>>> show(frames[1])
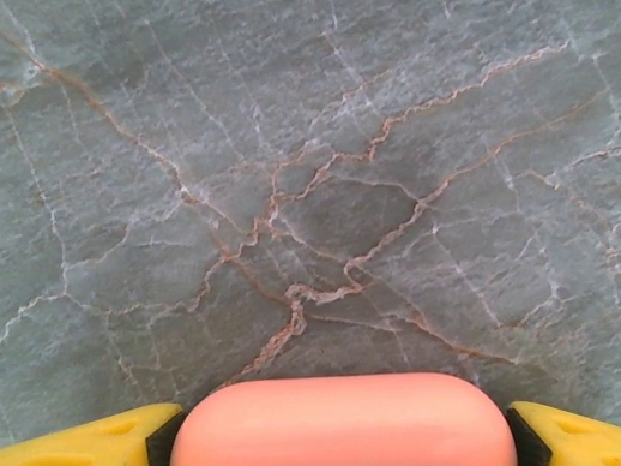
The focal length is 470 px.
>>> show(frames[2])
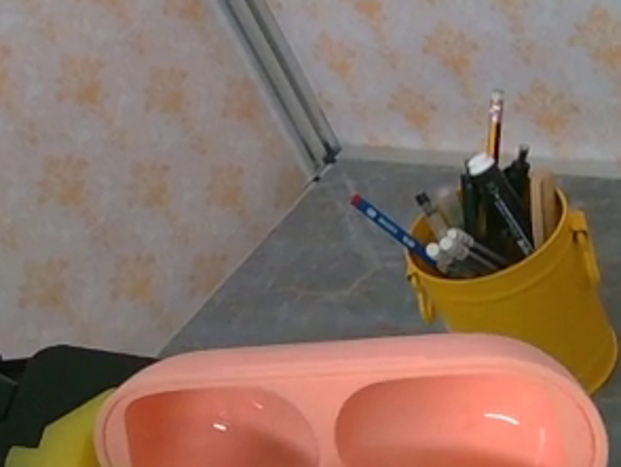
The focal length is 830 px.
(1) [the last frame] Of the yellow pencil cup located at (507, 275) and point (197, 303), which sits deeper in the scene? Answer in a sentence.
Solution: Seen from the camera, of the yellow pencil cup located at (507, 275) and point (197, 303) the further one is point (197, 303).
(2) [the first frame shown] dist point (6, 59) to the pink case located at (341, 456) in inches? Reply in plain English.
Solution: Straight-line distance, point (6, 59) to the pink case located at (341, 456): 3.7 inches.
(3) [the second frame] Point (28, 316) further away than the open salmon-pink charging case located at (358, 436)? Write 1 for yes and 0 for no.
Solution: 1
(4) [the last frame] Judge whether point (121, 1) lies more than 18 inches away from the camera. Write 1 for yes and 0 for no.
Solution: 1
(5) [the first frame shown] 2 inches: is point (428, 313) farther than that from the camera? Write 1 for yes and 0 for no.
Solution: 1
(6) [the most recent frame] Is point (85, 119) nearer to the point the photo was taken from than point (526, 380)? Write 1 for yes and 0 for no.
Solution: 0
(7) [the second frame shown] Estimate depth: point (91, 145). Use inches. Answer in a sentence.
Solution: The z-distance from the camera to point (91, 145) is 29.8 inches.
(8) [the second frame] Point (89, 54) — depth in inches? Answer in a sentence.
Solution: Point (89, 54) lies at roughly 29.3 inches from the camera.
